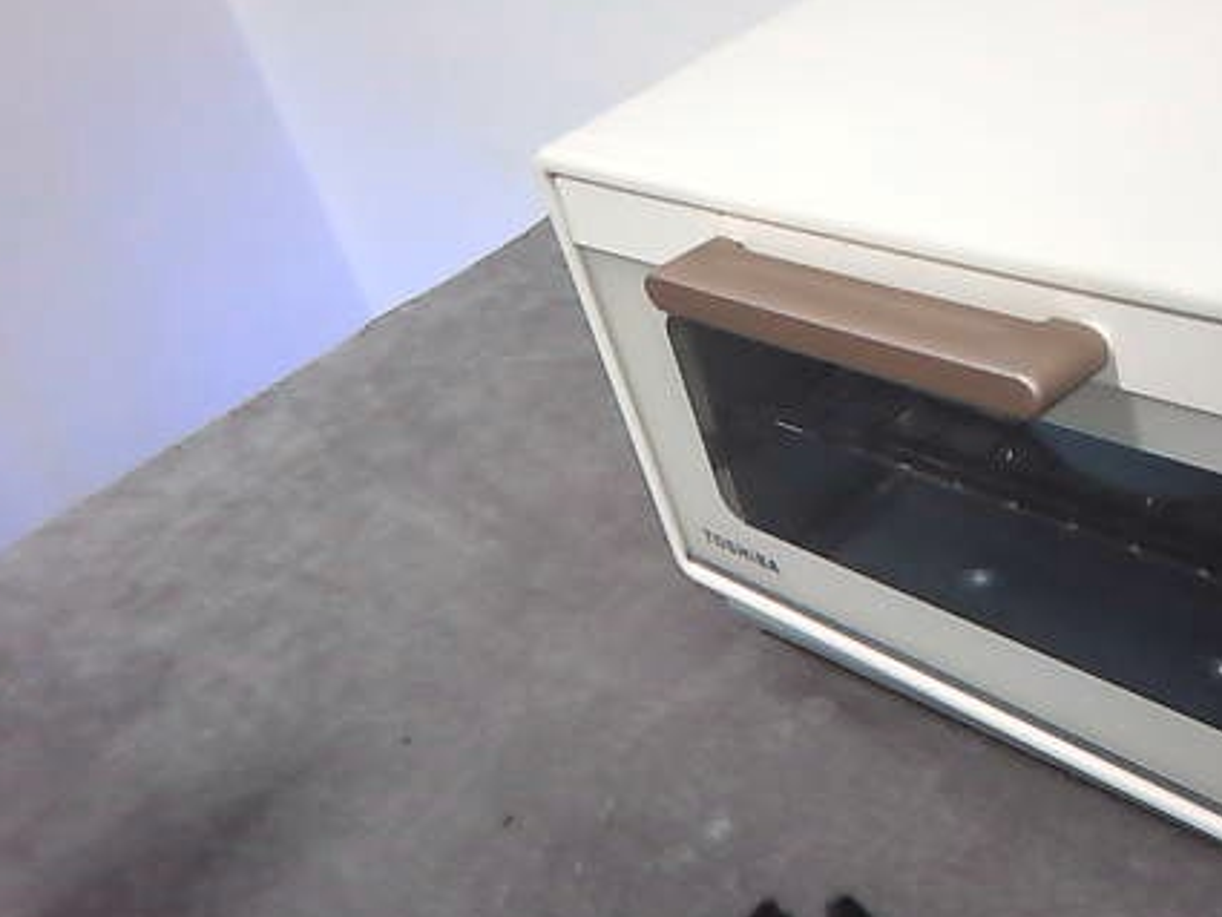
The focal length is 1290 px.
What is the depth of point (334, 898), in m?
0.471
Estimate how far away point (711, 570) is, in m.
0.497
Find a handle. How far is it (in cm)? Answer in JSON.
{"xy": [1004, 366], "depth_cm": 28.1}
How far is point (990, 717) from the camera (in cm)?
43.1
